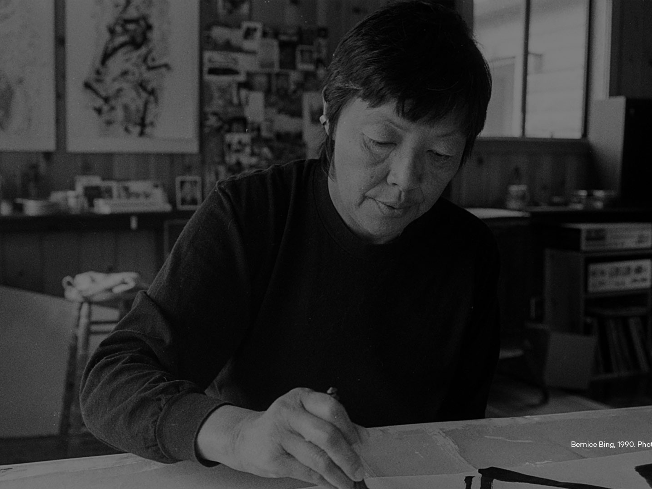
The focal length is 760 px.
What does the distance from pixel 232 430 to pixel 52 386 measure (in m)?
2.50

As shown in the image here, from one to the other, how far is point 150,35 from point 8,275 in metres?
1.21

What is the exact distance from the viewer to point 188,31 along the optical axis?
134 inches

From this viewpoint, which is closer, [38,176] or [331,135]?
[331,135]

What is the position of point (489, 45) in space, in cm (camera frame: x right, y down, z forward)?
(89, -109, 417)

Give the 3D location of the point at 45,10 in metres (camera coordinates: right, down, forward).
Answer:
(-1.17, -0.98, 3.12)

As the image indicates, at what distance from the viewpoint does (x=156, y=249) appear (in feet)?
11.3

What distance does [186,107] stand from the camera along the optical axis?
344cm

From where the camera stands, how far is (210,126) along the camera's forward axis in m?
3.51

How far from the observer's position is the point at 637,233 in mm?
3936

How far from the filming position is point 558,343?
146 inches

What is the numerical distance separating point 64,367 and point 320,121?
7.82ft

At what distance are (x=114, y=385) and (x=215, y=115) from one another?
2.81m

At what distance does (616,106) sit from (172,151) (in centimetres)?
245

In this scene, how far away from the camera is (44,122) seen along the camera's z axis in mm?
3163

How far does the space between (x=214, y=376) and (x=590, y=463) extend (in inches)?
19.4

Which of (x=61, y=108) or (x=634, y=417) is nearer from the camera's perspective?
(x=634, y=417)

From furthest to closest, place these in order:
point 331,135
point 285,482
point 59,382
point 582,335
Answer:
point 582,335, point 59,382, point 331,135, point 285,482

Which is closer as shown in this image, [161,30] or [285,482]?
[285,482]

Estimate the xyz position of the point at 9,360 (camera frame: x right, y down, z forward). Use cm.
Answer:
(-125, 46, 296)

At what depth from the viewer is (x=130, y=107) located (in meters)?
3.33

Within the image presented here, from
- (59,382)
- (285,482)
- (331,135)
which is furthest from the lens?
(59,382)

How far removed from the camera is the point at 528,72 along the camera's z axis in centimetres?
428
